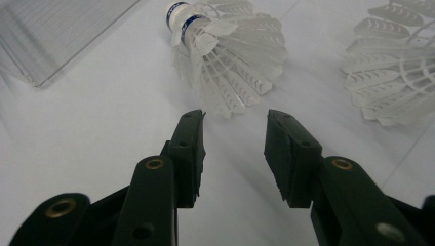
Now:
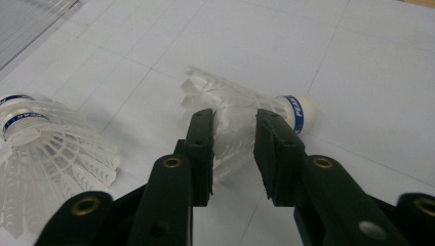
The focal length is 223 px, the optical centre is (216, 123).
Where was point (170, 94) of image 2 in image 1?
[325, 22]
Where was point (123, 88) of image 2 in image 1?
[274, 11]
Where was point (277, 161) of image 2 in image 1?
on the gripper
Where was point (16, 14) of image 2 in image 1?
out of view
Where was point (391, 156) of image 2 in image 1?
out of view
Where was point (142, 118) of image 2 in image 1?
[295, 40]
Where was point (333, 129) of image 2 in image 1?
out of view
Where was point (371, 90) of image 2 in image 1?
out of view
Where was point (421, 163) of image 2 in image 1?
out of view
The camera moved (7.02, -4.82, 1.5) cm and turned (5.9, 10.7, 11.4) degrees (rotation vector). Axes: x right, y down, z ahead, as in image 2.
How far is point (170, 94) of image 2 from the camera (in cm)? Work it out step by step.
Same point in image 1: (325, 22)
Lens distortion: small
Without the rotation = (325, 22) rotated by (-5.9, -10.7, -11.4) degrees = (257, 40)
Parallax in x = 257 - 170 = 87 px
Pixels from centre = 257 - 216 = 41 px
Depth = (focal length × move right - pixels from centre × move ahead) / parallax = (223 × 7.02 - 41 × 1.5) / 87 = (1565.46 - 61.5) / 87 = 1503.96 / 87 = 17.3 cm
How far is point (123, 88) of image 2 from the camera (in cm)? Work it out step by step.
Same point in image 1: (274, 11)
Lens distortion: small
Without the rotation = (274, 11) rotated by (-5.9, -10.7, -11.4) degrees = (210, 36)
Parallax in x = 210 - 123 = 87 px
Pixels from centre = 210 - 216 = -6 px
Depth = (focal length × move right - pixels from centre × move ahead) / parallax = (223 × 7.02 - (-6) × 1.5) / 87 = (1565.46 - (-9)) / 87 = 1574.46 / 87 = 18.1 cm
